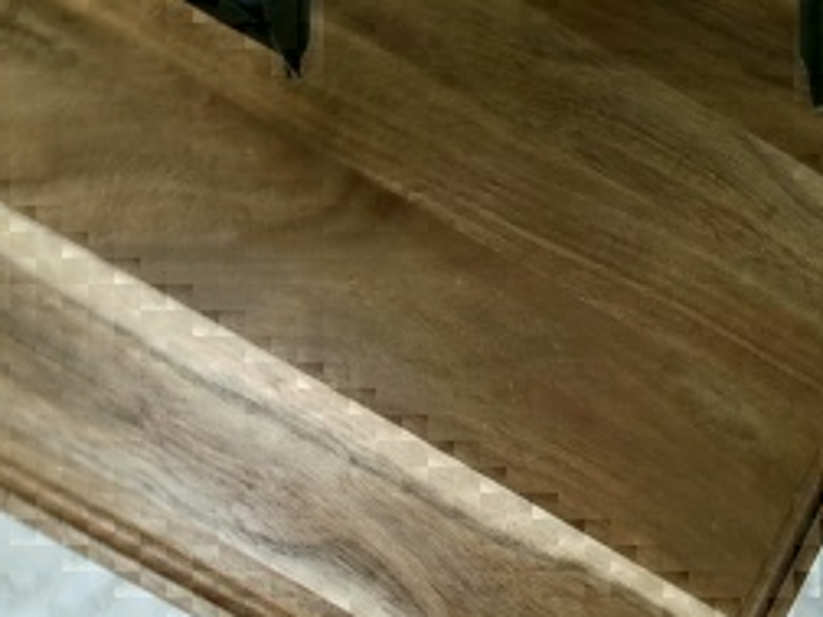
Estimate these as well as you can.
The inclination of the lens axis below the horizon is 82°.
